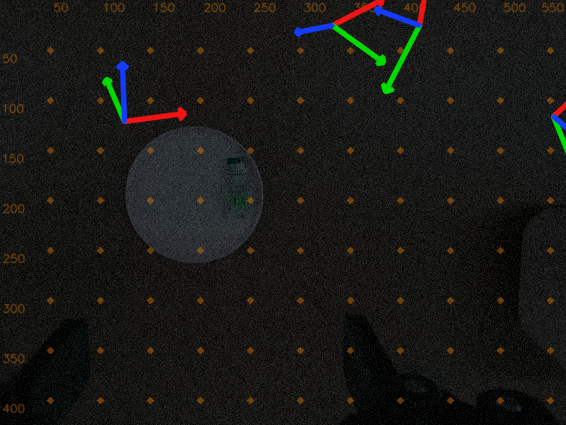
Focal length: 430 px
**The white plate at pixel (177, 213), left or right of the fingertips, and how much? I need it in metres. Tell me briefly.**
Best guess: 0.085 meters to the left.

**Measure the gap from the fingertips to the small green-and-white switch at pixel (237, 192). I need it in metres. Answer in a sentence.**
The fingertips are 0.408 meters from the small green-and-white switch at pixel (237, 192).

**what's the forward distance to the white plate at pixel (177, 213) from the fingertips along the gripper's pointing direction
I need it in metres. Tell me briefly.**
0.427 meters along the approach axis.

